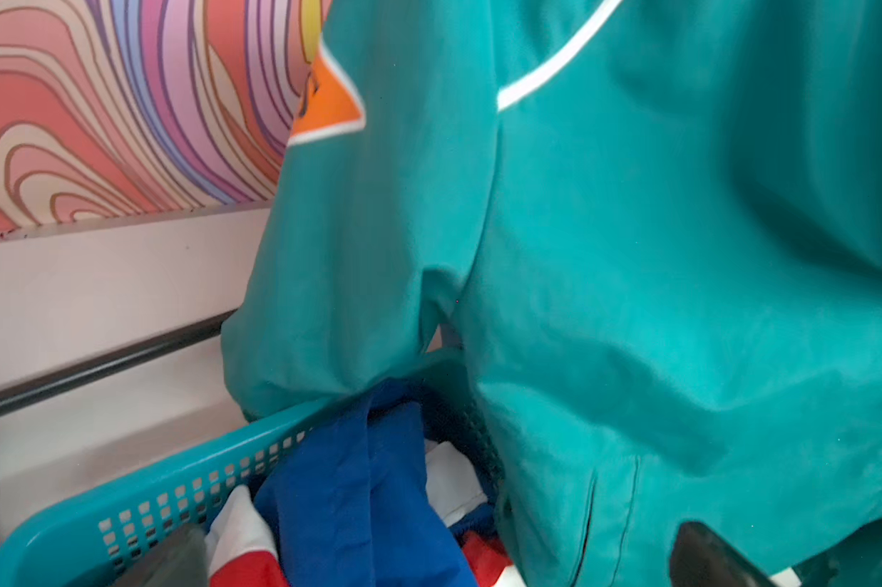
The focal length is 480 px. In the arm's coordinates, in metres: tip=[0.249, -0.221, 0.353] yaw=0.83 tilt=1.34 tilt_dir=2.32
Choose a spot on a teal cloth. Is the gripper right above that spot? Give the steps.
Teal cloth: pixel (675, 180)
Where the gripper would land: below the image
Gap right in the image ≈ 0.080 m
Gap up in the image ≈ 0.122 m
Image right, in the arm's axes = (cos(yaw), sin(yaw)) = (cos(0.83), sin(0.83)) = (0.675, 0.738)
Image up, in the arm's axes = (-sin(yaw), cos(yaw)) = (-0.738, 0.675)
Move = gap right · image right + gap up · image up = 0.080 · (0.675, 0.738) + 0.122 · (-0.738, 0.675) = (-0.036, 0.141) m
New position = tip + move = (0.249, -0.221) + (-0.036, 0.141) = (0.213, -0.080) m
Length of the move = √((-0.036)² + 0.141²) = 0.146 m
Lined up (within 0.02 m)? 0.146 ≥ 0.02, so no
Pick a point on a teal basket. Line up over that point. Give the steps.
Teal basket: pixel (86, 540)
Where the gripper would land: below the image
Gap right in the image ≈ -0.139 m
Gap up in the image ≈ 0.085 m
Image right, in the arm's axes = (cos(yaw), sin(yaw)) = (cos(0.83), sin(0.83)) = (0.675, 0.738)
Image up, in the arm's axes = (-sin(yaw), cos(yaw)) = (-0.738, 0.675)
Move = gap right · image right + gap up · image up = -0.139 · (0.675, 0.738) + 0.085 · (-0.738, 0.675) = (-0.157, -0.045) m
New position = tip + move = (0.249, -0.221) + (-0.157, -0.045) = (0.092, -0.266) m
Length of the move = √((-0.157)² + (-0.045)²) = 0.163 m
Already lined up (within 0.02 m)? 0.163 ≥ 0.02, so no
